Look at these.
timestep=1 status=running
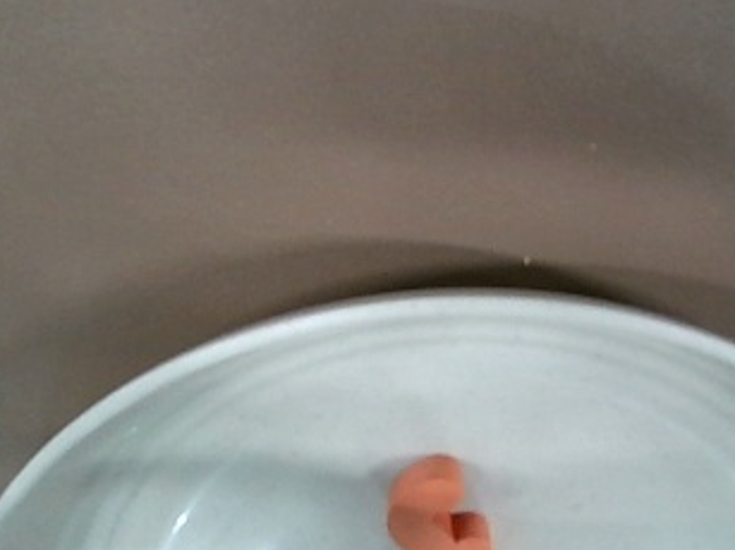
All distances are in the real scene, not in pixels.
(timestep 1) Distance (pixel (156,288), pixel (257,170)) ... 3 centimetres
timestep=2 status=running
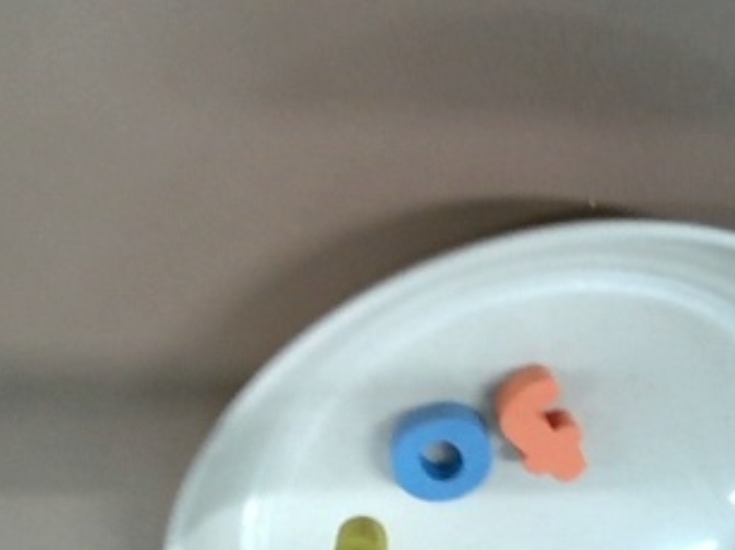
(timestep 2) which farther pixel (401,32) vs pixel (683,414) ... pixel (683,414)
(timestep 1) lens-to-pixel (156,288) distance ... 17 centimetres
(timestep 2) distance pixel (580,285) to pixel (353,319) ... 6 centimetres
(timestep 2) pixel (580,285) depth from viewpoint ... 21 centimetres
